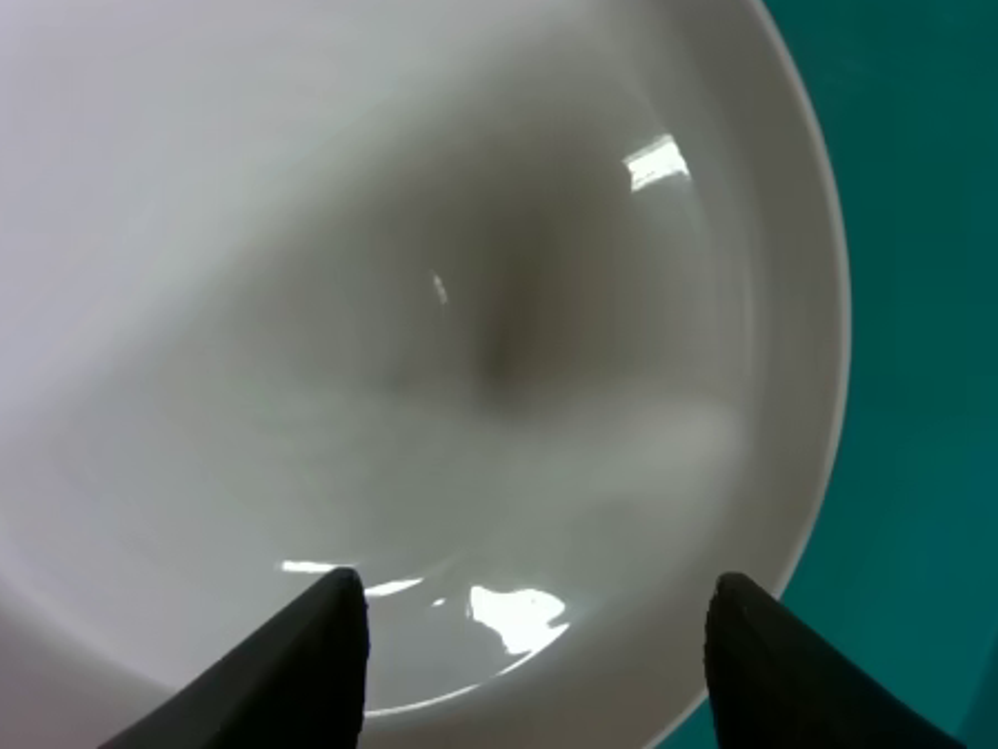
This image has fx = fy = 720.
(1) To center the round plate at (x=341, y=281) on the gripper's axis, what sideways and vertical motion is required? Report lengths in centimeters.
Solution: It's 3.5 centimeters left and 2.8 centimeters up.
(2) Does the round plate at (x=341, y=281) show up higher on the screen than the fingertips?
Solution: Yes.
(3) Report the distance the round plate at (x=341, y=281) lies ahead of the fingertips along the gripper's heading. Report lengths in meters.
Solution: About 0.051 meters along the axis.
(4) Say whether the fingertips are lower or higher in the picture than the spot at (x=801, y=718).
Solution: In the picture, the fingertips appear higher than the spot at (x=801, y=718).
